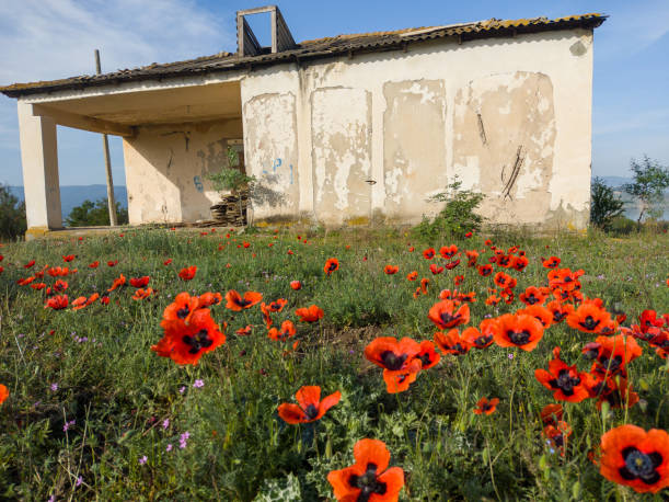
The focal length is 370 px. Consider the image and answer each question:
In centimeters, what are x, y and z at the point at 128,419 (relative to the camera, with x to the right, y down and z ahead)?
(-95, 78, 171)

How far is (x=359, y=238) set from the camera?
284 inches

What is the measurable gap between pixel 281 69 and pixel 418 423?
8961 millimetres

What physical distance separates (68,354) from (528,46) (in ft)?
28.7

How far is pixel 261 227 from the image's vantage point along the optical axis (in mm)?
9034

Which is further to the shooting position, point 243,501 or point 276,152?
point 276,152

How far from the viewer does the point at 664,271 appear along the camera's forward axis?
385 centimetres

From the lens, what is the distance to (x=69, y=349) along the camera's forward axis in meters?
2.18

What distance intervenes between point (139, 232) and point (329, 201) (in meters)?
4.00

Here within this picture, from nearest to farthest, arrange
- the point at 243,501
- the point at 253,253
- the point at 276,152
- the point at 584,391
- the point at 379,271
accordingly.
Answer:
the point at 584,391, the point at 243,501, the point at 379,271, the point at 253,253, the point at 276,152

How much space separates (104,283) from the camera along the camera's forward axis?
3.54 m

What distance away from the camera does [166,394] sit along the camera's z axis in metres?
1.76

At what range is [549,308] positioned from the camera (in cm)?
151

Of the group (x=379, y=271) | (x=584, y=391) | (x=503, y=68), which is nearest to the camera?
(x=584, y=391)

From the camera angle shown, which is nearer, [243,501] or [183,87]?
[243,501]

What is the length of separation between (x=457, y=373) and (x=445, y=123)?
7.11 metres

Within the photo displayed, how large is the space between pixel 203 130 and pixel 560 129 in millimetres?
11226

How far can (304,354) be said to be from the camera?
2000 mm

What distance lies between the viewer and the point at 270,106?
879 centimetres

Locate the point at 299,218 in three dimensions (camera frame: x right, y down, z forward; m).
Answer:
(-0.83, -0.77, 8.79)

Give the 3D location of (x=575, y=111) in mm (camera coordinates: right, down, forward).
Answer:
(4678, -2712, 7165)

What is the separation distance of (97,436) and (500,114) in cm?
823

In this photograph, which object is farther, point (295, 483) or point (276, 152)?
point (276, 152)
